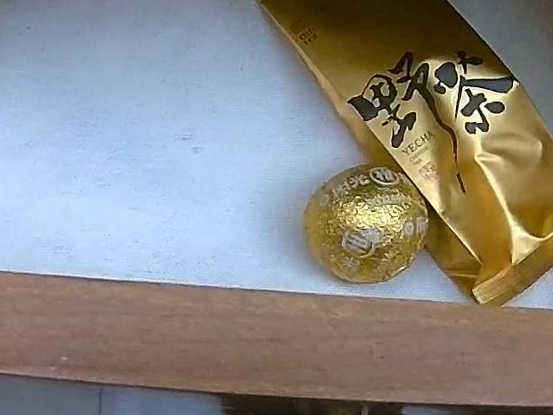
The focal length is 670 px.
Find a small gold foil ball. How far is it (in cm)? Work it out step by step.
Pixel: (364, 223)
Edges: (318, 260), (414, 188)
Size in the image = √((414 - 318)² + (260 - 188)²) = 120 px
Real size ≈ 3.6 cm
Depth = focal length × real size / size in the image = 670 × 3.6 / 120 = 20.1 cm
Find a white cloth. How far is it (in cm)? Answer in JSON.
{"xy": [126, 122], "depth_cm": 20.4}
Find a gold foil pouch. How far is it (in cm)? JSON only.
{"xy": [423, 93], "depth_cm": 20.3}
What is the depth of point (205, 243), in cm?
20.2
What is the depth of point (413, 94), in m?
0.20
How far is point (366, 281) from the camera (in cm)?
20.4
